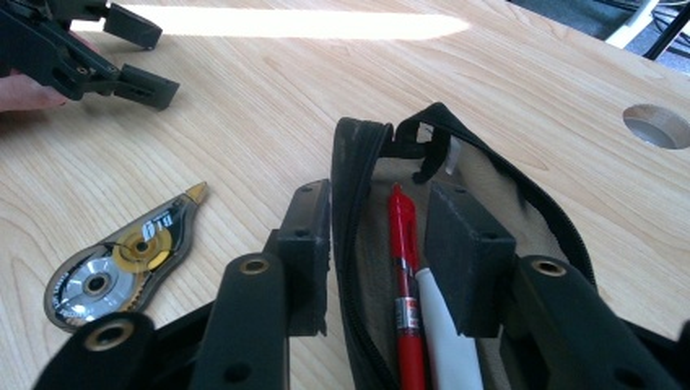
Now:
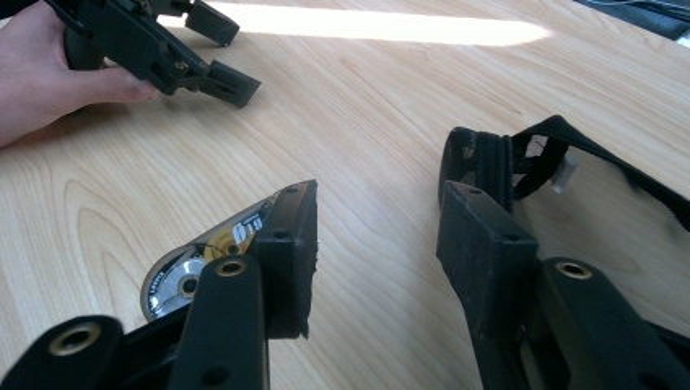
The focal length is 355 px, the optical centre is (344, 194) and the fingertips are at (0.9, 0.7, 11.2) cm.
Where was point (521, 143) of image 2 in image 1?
[411, 130]
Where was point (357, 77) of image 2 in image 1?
[278, 75]
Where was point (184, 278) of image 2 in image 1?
[90, 277]
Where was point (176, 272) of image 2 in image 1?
[83, 271]
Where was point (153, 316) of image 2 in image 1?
[59, 317]
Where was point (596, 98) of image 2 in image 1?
[503, 85]
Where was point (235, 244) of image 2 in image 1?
[143, 241]
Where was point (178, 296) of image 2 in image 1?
[83, 294]
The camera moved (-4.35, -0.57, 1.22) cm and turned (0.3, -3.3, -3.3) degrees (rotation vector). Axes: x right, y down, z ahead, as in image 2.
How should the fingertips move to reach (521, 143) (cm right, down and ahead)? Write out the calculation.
In image 1: (411, 130)
Lens distortion: small
Corrected for the turn = (411, 130) rotated by (-0.3, 3.3, 3.3) degrees = (436, 136)
Shift in x = 436 - 521 = -85 px
Pixels from centre = 436 - 344 = 92 px
Depth = (focal length * move right - pixels from centre * move ahead) / shift = (355 * (-4.35) - 92 * 1.22) / (-85) = (-1544.25 - 112.24) / (-85) = -1656.49 / (-85) = 19.5 cm
Right of the camera = (x - centre x) * depth / focal length = (521 - 344) * 19.5 / 355 = 9.7 cm
Down from the camera = (y - centre y) * depth / focal length = (143 - 194) * 19.5 / 355 = -2.8 cm
Offset = (right, down, depth) - fingertips = (9.7, -2.8, 19.5) - (0.9, 0.7, 11.2) = (8.8, -3.5, 8.3) cm
Between the fingers? no
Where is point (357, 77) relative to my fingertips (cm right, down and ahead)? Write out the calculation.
In image 1: (278, 75)
Lens distortion: small
Corrected for the turn = (278, 75) rotated by (-0.3, 3.3, 3.3) degrees = (306, 75)
Shift in x = 306 - 357 = -51 px
Pixels from centre = 306 - 344 = -38 px
Depth = (focal length * move right - pixels from centre * move ahead) / shift = (355 * (-4.35) - (-38) * 1.22) / (-51) = (-1544.25 - (-46.36)) / (-51) = -1497.89 / (-51) = 29.4 cm
Right of the camera = (x - centre x) * depth / focal length = (357 - 344) * 29.4 / 355 = 1.1 cm
Down from the camera = (y - centre y) * depth / focal length = (77 - 194) * 29.4 / 355 = -9.7 cm
Offset = (right, down, depth) - fingertips = (1.1, -9.7, 29.4) - (0.9, 0.7, 11.2) = (0.2, -10.4, 18.2) cm
Between the fingers? no
